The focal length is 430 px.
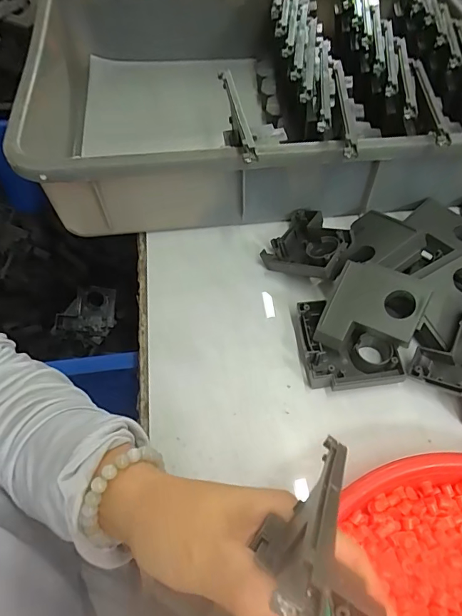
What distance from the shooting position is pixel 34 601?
241mm

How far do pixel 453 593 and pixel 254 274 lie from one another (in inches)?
11.40

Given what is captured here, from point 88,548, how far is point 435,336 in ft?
0.946

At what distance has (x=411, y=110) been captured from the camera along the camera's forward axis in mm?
371

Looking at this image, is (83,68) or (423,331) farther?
(83,68)

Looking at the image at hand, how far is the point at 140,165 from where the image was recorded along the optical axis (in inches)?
14.39

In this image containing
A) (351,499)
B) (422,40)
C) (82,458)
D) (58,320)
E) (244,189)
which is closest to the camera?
(82,458)

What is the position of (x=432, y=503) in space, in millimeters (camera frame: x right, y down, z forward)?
(136, 132, 269)

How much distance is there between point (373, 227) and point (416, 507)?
25.5 centimetres

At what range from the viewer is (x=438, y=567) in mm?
238

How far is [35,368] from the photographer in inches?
12.47

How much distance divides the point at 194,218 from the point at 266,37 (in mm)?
343

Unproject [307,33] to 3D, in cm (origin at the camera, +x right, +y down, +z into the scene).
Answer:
(8.4, -29.3, 46.5)

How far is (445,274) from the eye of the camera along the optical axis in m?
0.352

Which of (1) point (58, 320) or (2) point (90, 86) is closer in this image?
(2) point (90, 86)

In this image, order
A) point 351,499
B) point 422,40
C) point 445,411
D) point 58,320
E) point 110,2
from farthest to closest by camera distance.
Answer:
point 58,320
point 110,2
point 422,40
point 445,411
point 351,499

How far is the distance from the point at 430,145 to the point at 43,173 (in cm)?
33.1

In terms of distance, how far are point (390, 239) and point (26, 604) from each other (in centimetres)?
37.0

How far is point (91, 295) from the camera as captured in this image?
0.733 meters

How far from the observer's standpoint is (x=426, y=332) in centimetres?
33.7

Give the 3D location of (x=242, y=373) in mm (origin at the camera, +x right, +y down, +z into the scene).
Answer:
(11, 56, 354)

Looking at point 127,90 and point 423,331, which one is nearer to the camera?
point 423,331

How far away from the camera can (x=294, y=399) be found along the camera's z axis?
1.114ft
